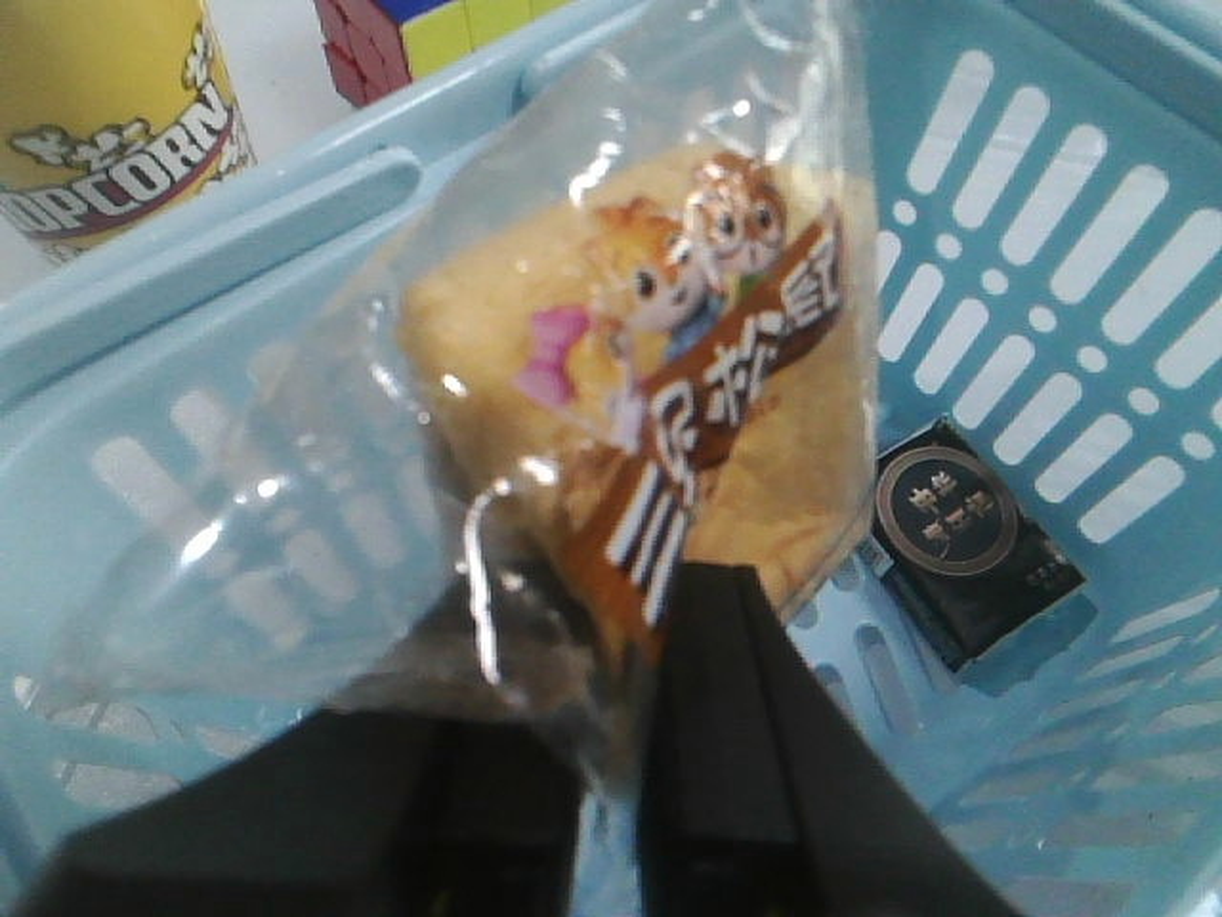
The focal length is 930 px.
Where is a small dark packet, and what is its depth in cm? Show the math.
Location: (965, 562)
Endpoints: (885, 453), (1018, 625)
Size in pixels = √((1018 − 885)² + (625 − 453)²) = 217 px
Physical size ≈ 7.2 cm
Distance = focal length × physical size ÷ size in pixels = 930 × 7.2 ÷ 217 = 30.9 cm
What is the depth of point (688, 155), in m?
0.128
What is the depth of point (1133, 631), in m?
0.303
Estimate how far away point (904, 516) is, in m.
0.327
